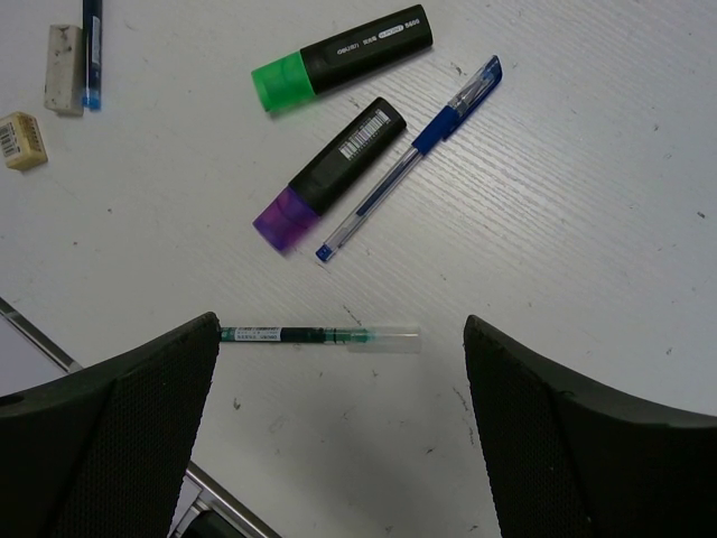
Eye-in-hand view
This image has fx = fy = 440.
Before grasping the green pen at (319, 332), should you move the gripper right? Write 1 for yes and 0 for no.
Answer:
0
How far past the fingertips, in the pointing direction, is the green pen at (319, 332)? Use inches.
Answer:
roughly 2.3 in
